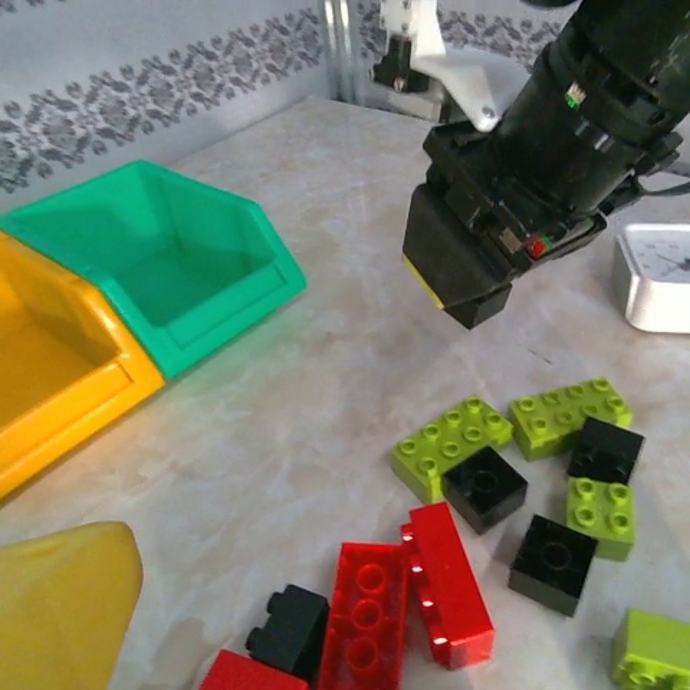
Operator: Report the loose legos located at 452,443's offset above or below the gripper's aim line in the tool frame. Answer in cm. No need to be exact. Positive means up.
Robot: -11
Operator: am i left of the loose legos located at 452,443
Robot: Yes.
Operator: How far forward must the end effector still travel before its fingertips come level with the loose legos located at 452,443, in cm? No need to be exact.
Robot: 18
